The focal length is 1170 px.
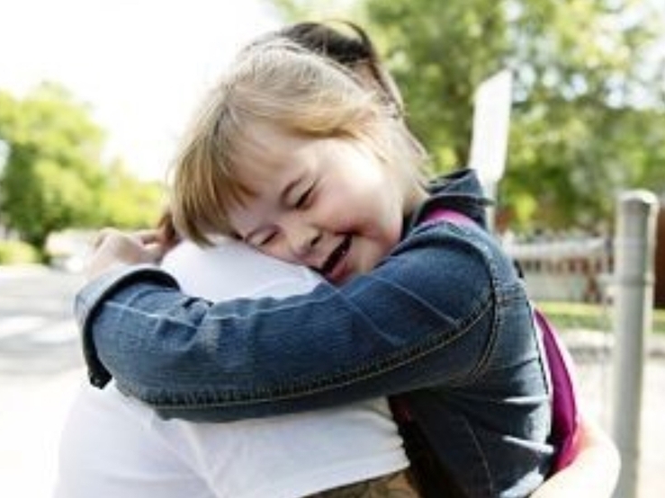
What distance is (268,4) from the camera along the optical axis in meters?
23.5

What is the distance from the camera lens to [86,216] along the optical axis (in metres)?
43.7

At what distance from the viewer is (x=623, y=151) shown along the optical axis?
27003 mm

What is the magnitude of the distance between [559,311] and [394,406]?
509cm

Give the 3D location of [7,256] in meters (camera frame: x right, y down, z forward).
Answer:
(-5.82, 0.14, 20.98)

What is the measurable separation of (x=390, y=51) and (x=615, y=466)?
72.1ft

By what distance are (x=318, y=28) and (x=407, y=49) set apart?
2097 centimetres

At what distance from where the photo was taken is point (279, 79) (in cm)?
153

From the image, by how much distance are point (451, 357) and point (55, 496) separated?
21.9 inches

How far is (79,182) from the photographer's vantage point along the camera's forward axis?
49.5 metres

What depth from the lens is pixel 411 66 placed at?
23356mm

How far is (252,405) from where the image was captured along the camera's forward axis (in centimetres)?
123

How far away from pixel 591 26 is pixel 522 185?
4928 millimetres

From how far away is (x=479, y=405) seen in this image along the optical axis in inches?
52.9

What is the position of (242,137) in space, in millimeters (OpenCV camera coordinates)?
(-115, -142, 1498)

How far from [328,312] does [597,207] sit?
29365mm

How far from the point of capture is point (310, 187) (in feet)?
4.96

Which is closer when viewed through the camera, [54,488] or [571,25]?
[54,488]

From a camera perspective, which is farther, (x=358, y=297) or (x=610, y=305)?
(x=610, y=305)

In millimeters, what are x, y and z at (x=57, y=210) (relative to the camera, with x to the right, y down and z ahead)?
(-8983, -1248, 38205)

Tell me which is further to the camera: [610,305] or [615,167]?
[615,167]

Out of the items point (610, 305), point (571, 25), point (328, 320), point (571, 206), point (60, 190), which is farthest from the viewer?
point (60, 190)

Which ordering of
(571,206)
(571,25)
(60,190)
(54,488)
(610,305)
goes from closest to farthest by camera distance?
(54,488) < (610,305) < (571,25) < (571,206) < (60,190)
